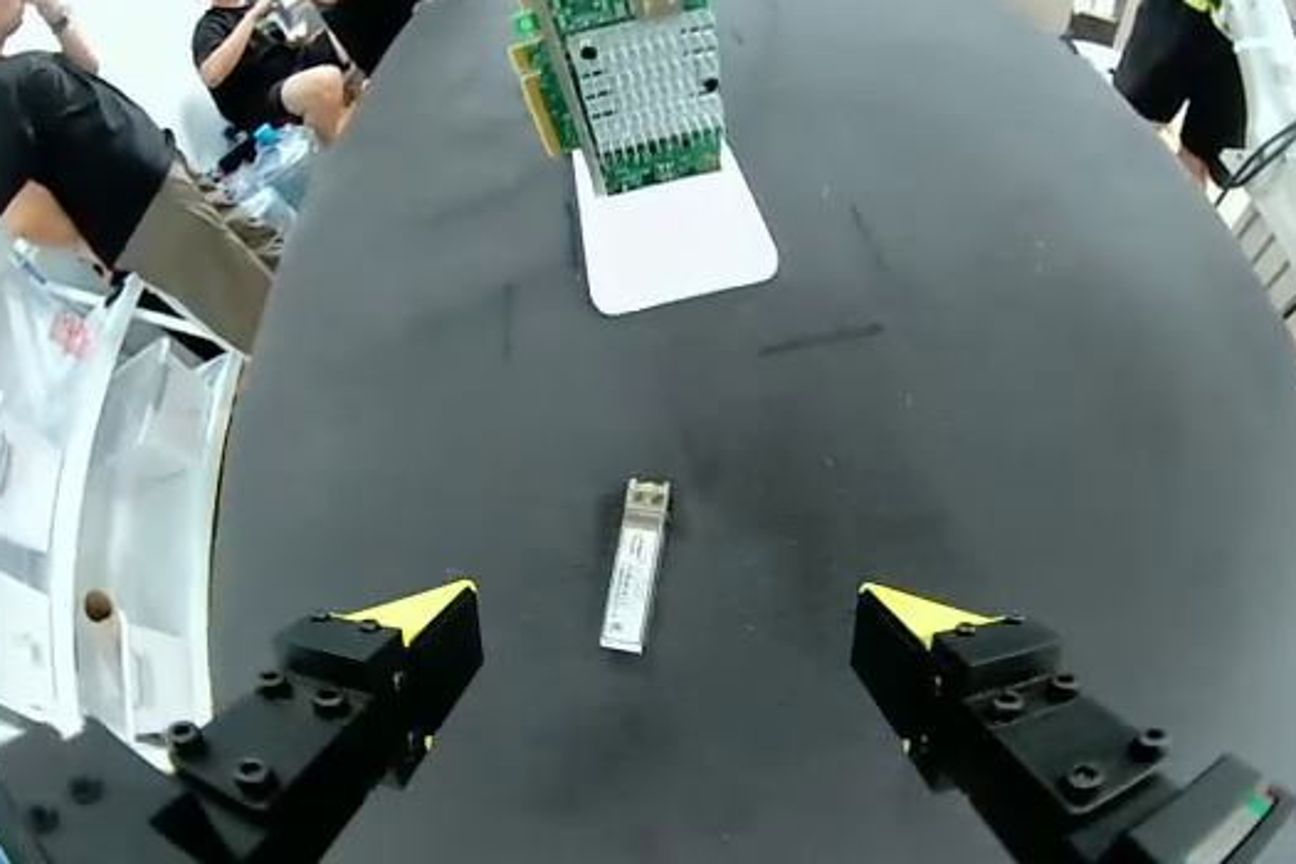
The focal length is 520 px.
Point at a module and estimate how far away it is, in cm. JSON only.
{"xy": [635, 566], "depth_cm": 15.9}
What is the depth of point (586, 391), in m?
0.199
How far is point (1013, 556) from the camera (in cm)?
14.8
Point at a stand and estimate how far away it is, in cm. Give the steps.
Position in the image: (677, 243)
Endpoints: (580, 236), (759, 213)
Apparent size = sqrt((759 - 580)^2 + (236 - 213)^2) = 180 px
Actual size: about 8.3 cm
Depth = focal length * actual size / apparent size = 520 * 8.3 / 180 = 24.0 cm
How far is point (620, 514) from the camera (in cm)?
17.6
